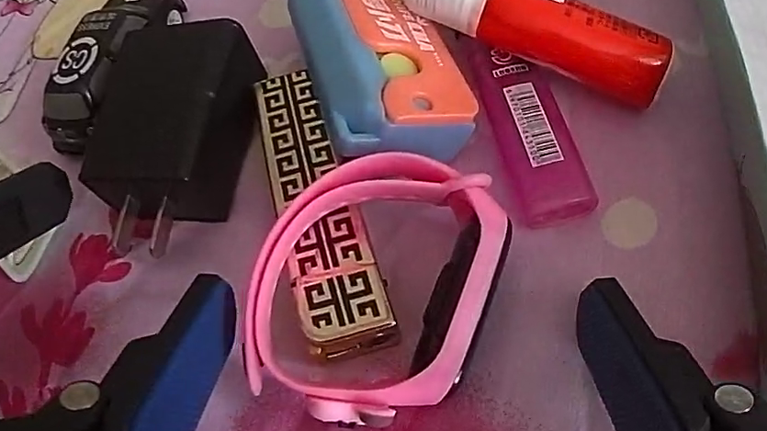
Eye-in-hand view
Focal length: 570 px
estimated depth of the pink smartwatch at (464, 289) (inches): 4.2
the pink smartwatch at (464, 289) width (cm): 4.6
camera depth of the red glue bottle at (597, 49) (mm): 133
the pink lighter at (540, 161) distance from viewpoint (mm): 135
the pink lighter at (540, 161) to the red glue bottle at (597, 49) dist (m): 0.031
